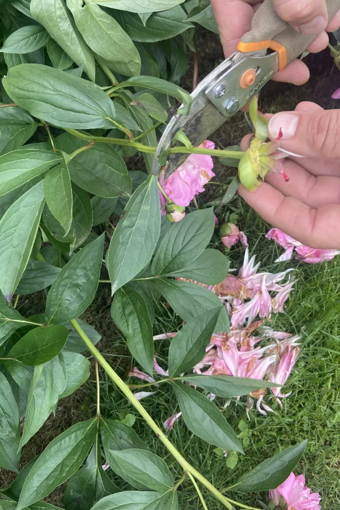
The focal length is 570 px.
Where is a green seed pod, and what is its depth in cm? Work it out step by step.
Position in the image: (247, 173)
Endpoints: (243, 154), (252, 190)
Apparent size = √((252 − 243)² + (190 − 154)²) = 37 px
True size ≈ 1.9 cm
Depth = focal length × true size ÷ apparent size = 570 × 1.9 ÷ 37 = 29.3 cm
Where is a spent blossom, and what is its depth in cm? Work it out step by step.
Position in the image: (260, 153)
Endpoints: (256, 96), (258, 187)
Apparent size = √((258 − 256)² + (187 − 96)²) = 91 px
True size ≈ 4.7 cm
Depth = focal length × true size ÷ apparent size = 570 × 4.7 ÷ 91 = 29.4 cm
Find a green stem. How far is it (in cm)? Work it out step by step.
Position in the image: (152, 149)
Endpoints: (64, 129), (241, 156)
Apparent size = √((241 − 64)² + (156 − 129)²) = 179 px
True size ≈ 9.5 cm
Depth = focal length × true size ÷ apparent size = 570 × 9.5 ÷ 179 = 30.3 cm
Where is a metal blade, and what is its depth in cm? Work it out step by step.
Position in the image: (215, 103)
Endpoints: (152, 172), (272, 53)
Apparent size = √((272 − 152)² + (172 − 53)²) = 169 px
True size ≈ 10.4 cm
Depth = focal length × true size ÷ apparent size = 570 × 10.4 ÷ 169 = 35.1 cm
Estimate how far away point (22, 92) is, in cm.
30.5
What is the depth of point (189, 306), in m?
0.39
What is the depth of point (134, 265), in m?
0.32
